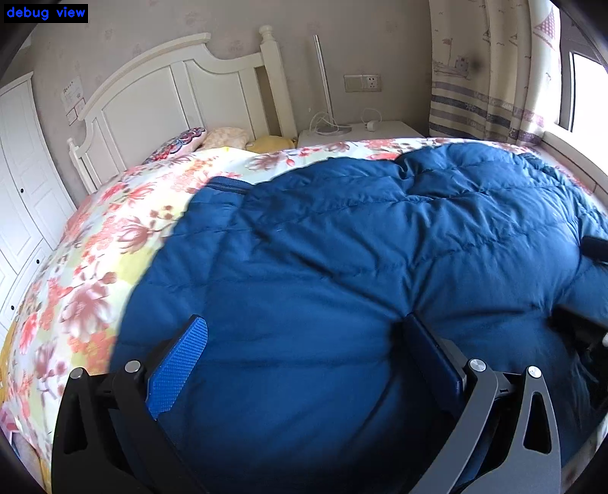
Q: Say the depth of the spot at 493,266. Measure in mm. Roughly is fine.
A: around 104 millimetres
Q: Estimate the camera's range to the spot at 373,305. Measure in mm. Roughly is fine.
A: around 113 millimetres
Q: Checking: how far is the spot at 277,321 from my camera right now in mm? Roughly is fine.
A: around 113 millimetres
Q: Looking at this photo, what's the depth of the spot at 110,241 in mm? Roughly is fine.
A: around 223 millimetres
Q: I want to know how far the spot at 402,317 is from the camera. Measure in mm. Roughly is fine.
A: around 107 millimetres
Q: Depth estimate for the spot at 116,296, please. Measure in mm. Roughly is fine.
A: around 185 millimetres
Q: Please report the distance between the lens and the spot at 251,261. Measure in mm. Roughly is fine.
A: around 142 millimetres
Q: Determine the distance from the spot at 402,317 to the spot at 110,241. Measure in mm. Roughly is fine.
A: around 327 millimetres
